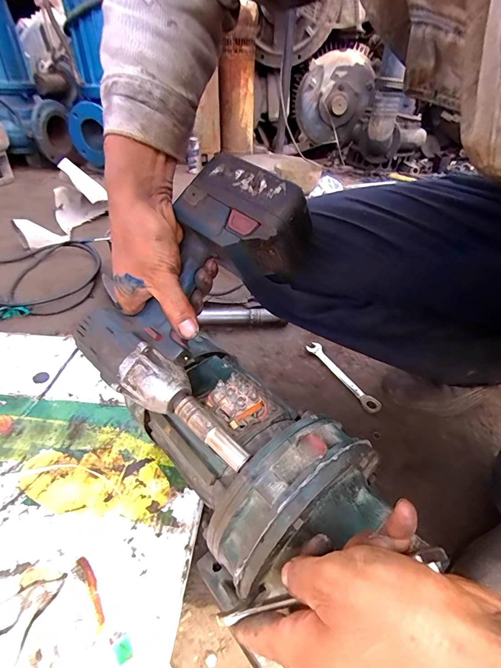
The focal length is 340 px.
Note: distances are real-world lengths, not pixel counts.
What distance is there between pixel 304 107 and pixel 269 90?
0.844 ft

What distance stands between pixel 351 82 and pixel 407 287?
2.285 m

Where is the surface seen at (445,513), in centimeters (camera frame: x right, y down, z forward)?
(22.9, 21.2, 39.3)

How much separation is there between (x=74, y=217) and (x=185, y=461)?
1046 mm

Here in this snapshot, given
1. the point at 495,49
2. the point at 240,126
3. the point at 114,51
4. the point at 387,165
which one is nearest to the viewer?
the point at 495,49

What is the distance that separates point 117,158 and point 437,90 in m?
0.264

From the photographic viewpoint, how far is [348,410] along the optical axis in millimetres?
524

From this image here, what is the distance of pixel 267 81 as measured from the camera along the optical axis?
2385mm

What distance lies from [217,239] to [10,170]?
57.55 inches

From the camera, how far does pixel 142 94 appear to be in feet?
1.008

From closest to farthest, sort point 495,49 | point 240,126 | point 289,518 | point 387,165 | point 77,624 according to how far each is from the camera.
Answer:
1. point 495,49
2. point 289,518
3. point 77,624
4. point 387,165
5. point 240,126

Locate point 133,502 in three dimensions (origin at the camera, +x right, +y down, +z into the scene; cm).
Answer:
(-13.3, 19.4, 38.6)

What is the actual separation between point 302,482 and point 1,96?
1803 mm

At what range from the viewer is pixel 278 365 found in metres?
0.610

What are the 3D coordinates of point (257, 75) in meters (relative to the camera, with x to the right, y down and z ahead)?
(0.046, -1.679, 2.343)

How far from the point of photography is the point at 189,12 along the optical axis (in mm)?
313

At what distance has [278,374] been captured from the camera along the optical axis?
0.593 meters

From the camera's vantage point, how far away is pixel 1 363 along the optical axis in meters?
0.552

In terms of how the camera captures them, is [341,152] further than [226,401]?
Yes

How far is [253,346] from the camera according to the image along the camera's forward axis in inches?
25.32

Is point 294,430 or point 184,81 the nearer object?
point 294,430

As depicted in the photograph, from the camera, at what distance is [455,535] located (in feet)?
1.232

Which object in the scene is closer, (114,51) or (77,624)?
(77,624)
